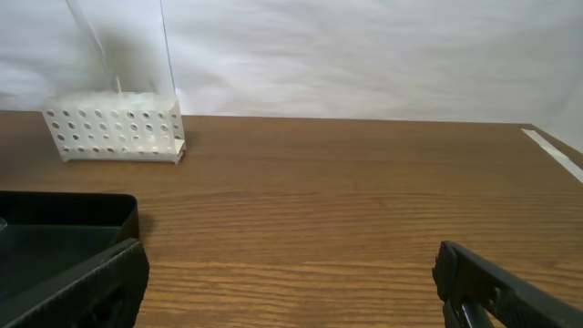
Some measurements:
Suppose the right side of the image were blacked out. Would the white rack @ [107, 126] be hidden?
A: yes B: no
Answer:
B
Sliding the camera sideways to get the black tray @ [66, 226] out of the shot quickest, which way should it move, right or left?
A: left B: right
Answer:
B
